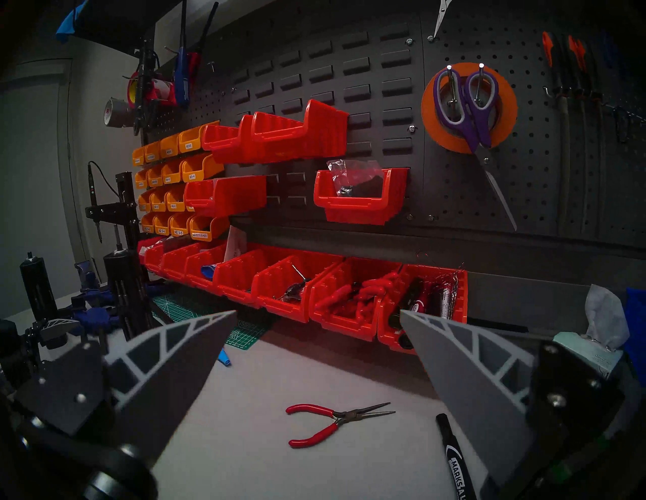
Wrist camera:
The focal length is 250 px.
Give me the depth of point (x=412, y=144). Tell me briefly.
I'd estimate 405 mm.
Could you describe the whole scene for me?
Two grey gripper fingers reach in over a pale work surface in a dimly lit workshop. Behind them, a dark wall panel holds rows of red and orange bins, along with hanging hand tools. A tissue box stands on the right, and black equipment sits on the left.
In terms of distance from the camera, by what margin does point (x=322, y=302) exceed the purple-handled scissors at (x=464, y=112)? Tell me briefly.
Approximately 96 mm.
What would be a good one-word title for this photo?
Workshop
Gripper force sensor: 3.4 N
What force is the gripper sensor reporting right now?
3.4 N
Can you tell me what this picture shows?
It shows a workbench with red-handled pliers and a black marker on it, in front of a dark pegboard holding red and orange bins and hanging tools.
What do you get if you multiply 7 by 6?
42
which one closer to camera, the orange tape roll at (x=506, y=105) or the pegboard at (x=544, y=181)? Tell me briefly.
The orange tape roll is closest.
